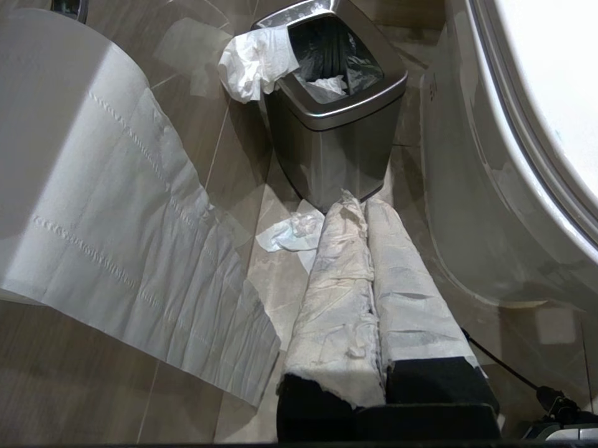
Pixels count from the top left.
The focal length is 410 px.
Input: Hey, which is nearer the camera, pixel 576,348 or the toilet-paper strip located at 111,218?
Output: The toilet-paper strip located at 111,218.
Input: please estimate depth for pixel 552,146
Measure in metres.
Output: 0.315 m.
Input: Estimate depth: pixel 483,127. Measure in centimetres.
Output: 41.2 cm.
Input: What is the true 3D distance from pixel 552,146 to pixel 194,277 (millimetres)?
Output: 294 mm.
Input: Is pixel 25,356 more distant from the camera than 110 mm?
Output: Yes.
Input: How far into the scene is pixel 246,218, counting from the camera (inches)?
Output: 27.4 in.
